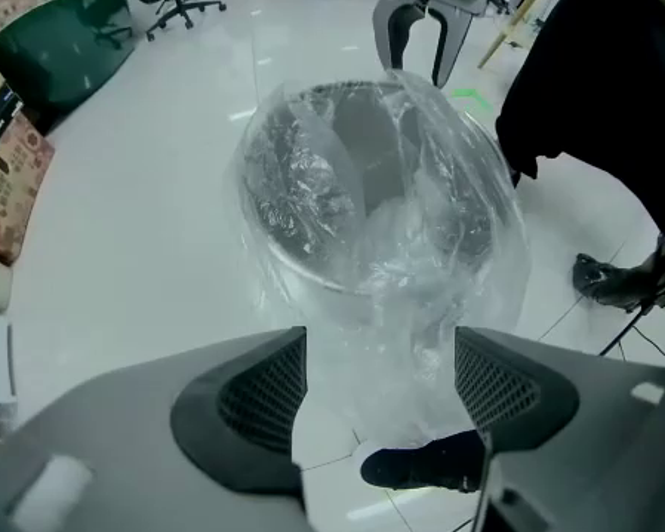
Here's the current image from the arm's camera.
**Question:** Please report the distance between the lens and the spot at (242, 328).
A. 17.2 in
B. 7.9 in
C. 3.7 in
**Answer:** A

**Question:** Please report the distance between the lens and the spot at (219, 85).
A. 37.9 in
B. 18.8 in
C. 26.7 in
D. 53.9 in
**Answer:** C

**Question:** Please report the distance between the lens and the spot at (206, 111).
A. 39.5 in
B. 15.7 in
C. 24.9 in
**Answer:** C

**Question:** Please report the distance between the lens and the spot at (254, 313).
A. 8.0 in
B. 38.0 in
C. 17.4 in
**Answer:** C

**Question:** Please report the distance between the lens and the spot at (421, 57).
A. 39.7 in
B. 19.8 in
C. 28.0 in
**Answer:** C

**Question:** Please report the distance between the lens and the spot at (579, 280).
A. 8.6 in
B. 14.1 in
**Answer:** B

